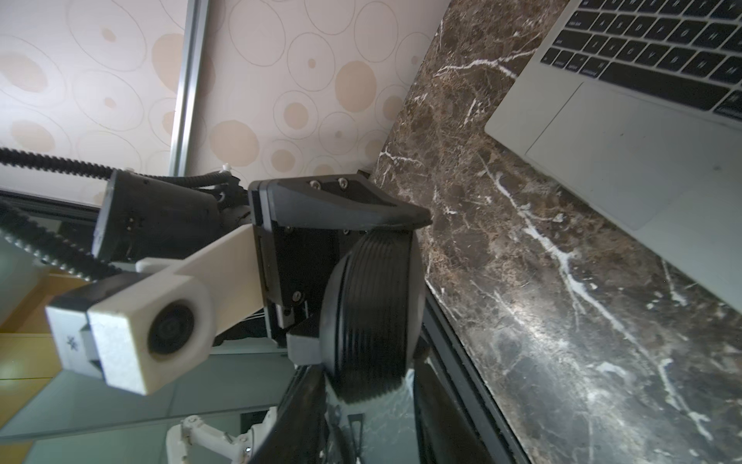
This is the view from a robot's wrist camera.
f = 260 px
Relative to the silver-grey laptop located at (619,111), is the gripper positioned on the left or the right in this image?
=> Left.
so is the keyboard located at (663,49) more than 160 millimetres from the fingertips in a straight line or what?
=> Yes.
